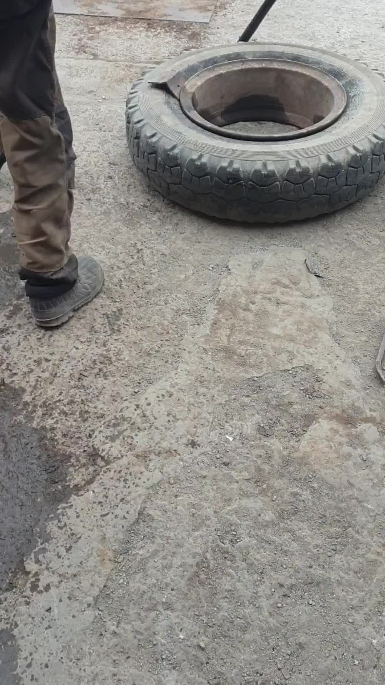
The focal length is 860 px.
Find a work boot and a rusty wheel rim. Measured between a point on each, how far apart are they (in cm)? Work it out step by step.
Work boot: at (69, 298), depth ≈ 233.0 cm
Rusty wheel rim: at (263, 98), depth ≈ 304.2 cm
Difference across the image ≈ 94.3 cm
Depth difference = 304.2 - 233.0 = 71.2 cm
Straight-line distance = sqrt(difference across the image^2 + depth difference^2) = sqrt(94.3^2 + 71.2^2) = 118.2 cm
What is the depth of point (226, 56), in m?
3.012
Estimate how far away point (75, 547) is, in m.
1.882
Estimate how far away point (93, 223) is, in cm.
263.9
